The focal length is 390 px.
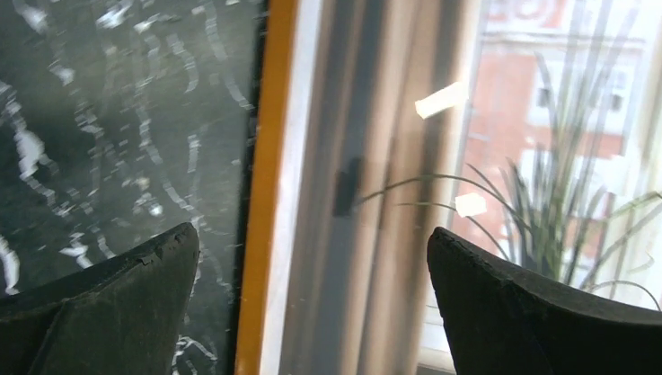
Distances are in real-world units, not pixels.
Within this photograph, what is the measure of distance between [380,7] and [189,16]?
134 mm

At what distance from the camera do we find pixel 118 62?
0.817 ft

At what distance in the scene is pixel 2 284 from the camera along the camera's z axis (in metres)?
0.237

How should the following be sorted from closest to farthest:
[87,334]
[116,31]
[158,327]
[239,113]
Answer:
[87,334], [158,327], [116,31], [239,113]

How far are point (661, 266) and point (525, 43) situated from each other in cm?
17.2

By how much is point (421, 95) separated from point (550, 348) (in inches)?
8.90

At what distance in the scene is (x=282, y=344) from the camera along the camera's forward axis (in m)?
0.315

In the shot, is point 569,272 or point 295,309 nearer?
point 569,272

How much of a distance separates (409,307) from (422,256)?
40mm

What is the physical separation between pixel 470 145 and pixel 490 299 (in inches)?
7.71

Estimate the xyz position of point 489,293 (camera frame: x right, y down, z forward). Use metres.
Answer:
(0.039, 0.026, 0.097)

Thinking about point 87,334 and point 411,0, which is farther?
point 411,0

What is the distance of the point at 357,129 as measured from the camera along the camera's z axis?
11.33 inches

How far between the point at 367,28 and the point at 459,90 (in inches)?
3.09

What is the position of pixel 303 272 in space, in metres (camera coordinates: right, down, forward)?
(-0.022, 0.067, 0.307)

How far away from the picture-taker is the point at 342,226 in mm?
297

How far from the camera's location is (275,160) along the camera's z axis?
300 mm

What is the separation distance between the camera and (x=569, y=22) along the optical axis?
257mm

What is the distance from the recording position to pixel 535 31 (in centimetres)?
26.1

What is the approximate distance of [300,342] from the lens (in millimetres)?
313

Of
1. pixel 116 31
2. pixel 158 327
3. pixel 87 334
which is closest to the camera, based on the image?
pixel 87 334

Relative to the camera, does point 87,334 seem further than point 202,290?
No

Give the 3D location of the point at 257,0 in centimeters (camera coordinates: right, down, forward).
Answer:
(-5.6, -14.1, 29.0)
